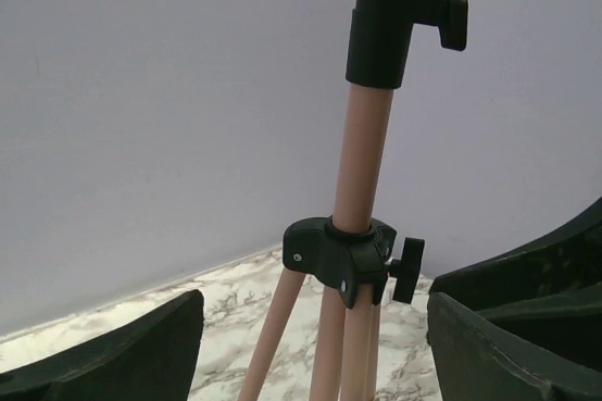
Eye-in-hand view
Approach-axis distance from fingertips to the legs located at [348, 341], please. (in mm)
Around 21 mm forward.
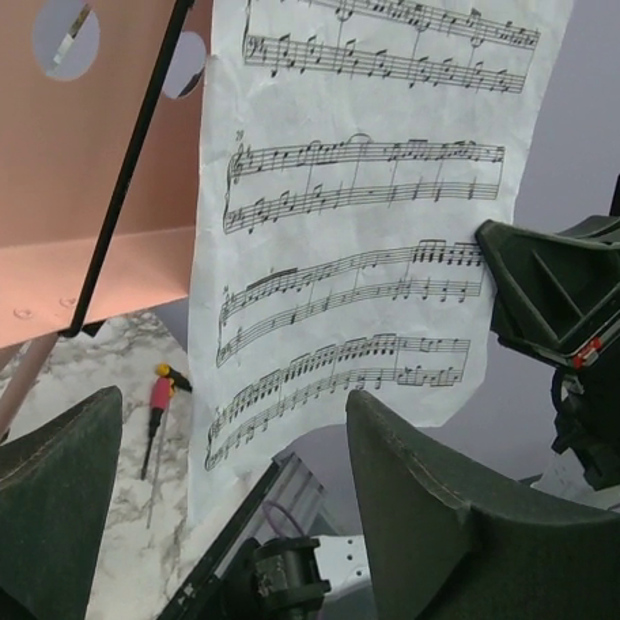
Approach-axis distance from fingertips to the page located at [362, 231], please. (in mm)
Around 108 mm forward.
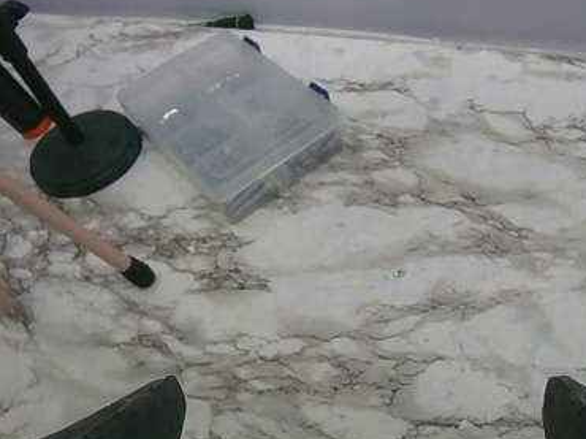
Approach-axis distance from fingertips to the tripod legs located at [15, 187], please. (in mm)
Around 251 mm forward.
